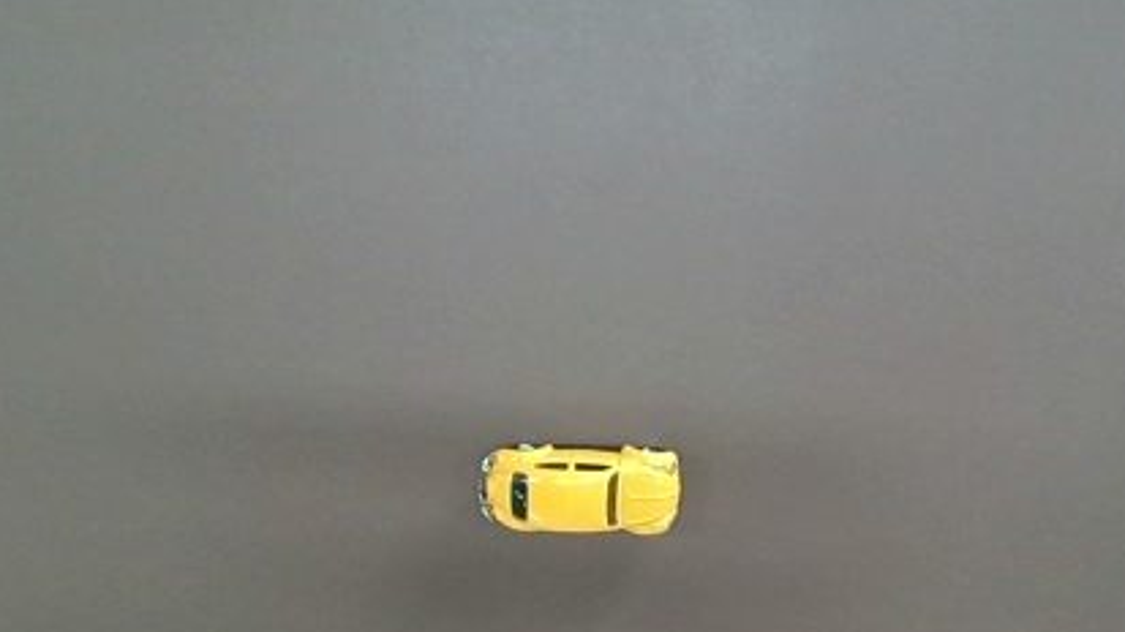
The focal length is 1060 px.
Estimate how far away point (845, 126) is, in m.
0.561
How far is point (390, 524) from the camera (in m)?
0.598
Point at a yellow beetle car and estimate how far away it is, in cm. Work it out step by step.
Location: (535, 488)
Opposite edges: (480, 490), (679, 490)
Size in the image = 679 - 480 = 199 px
True size ≈ 10.8 cm
Distance = focal length · true size / size in the image = 1060 · 10.8 / 199 = 57.5 cm
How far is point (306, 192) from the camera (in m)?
0.563
